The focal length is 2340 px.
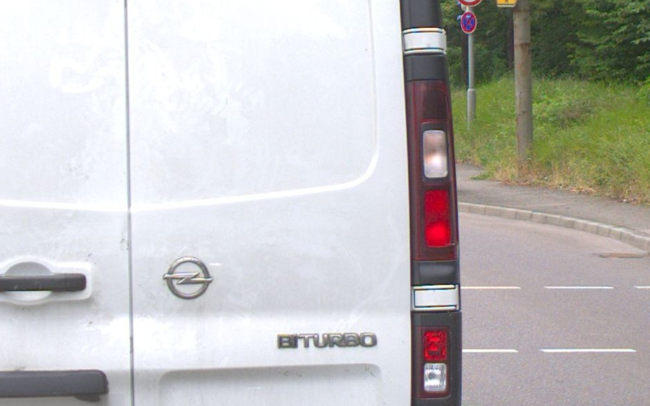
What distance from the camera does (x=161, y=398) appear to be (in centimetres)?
607

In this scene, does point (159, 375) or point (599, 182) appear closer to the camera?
point (159, 375)

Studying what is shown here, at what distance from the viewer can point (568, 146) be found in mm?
32311

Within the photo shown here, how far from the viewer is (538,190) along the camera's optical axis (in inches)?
1202

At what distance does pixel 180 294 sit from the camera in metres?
6.06

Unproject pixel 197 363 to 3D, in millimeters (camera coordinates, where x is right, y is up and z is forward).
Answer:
(-330, -415, 6088)

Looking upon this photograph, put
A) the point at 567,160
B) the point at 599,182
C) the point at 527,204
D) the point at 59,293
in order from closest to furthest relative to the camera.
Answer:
the point at 59,293
the point at 527,204
the point at 599,182
the point at 567,160

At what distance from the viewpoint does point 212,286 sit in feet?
19.8

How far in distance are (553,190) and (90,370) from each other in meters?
24.5

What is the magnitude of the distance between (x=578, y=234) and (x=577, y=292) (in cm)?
650

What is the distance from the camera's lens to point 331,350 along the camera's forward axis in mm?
6132

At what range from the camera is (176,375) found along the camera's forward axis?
608 cm

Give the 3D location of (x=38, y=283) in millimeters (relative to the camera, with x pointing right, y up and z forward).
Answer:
(-743, -208, 6062)

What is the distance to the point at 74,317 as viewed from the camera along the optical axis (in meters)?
6.05

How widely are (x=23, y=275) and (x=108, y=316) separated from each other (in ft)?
0.80

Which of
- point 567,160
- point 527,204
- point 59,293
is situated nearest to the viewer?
point 59,293

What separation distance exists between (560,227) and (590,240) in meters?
2.21

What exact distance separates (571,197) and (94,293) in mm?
22737

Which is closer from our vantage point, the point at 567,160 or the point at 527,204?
the point at 527,204

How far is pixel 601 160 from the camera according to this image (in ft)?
101

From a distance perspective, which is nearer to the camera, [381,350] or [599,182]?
[381,350]

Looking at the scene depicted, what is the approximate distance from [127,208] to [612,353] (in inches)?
304

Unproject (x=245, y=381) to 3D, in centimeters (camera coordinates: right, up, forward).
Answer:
(-21, -46, 608)
